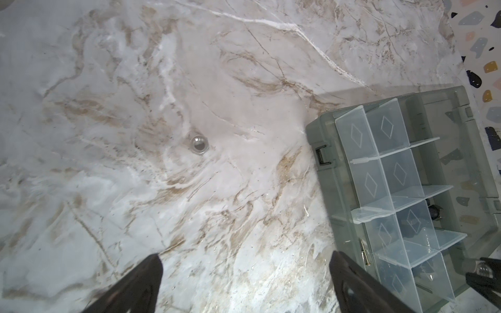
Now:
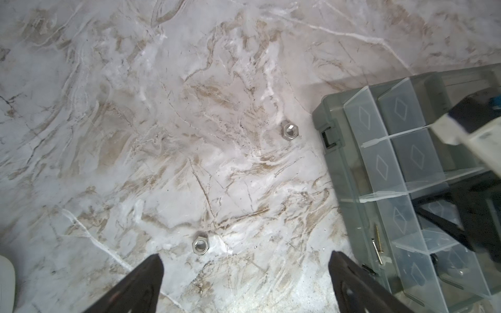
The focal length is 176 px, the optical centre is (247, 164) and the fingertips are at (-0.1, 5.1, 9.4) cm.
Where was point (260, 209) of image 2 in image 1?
[174, 243]
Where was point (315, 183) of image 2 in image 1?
[237, 198]
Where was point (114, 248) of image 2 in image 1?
out of view
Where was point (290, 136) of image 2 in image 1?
[200, 149]
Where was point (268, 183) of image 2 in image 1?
[181, 210]
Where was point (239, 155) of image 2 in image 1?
[139, 183]
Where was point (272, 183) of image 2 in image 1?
[185, 209]
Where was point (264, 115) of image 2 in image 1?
[166, 128]
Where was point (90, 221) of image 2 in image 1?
out of view
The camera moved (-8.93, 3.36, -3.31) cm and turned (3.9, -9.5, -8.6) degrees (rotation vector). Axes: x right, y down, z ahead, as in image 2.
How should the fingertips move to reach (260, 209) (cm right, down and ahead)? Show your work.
Same point in image 1: (174, 243)
Lens distortion: small
Corrected for the turn = (174, 243) rotated by (-3.9, 9.5, 8.6) degrees = (193, 243)
Disparity in x = 193 - 260 = -67 px
Pixels from centre = 193 - 247 = -54 px
Depth = (focal length × move right - pixels from centre × move ahead) / disparity = (176 × (-8.93) - (-54) × (-3.31)) / (-67) = (-1571.68 - 178.74) / (-67) = -1750.42 / (-67) = 26.1 cm
Right of the camera ≈ 2.0 cm
Down from the camera ≈ 6.2 cm
Offset = (right, down, depth) - fingertips = (2.0, 6.2, 26.1) - (-0.1, 5.1, 9.4) = (2.1, 1.1, 16.7) cm
Would the fingertips close on that exact spot? no
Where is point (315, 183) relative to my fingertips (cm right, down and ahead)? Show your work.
Same point in image 1: (237, 198)
Lens distortion: small
Corrected for the turn = (237, 198) rotated by (-3.9, 9.5, 8.6) degrees = (260, 211)
Disparity in x = 260 - 315 = -55 px
Pixels from centre = 260 - 247 = 13 px
Depth = (focal length × move right - pixels from centre × move ahead) / disparity = (176 × (-8.93) - 13 × (-3.31)) / (-55) = (-1571.68 - (-43.03)) / (-55) = -1528.65 / (-55) = 27.8 cm
Right of the camera ≈ 10.8 cm
Down from the camera ≈ 2.7 cm
Offset = (right, down, depth) - fingertips = (10.8, 2.7, 27.8) - (-0.1, 5.1, 9.4) = (10.9, -2.4, 18.4) cm
Would the fingertips close on that exact spot? no
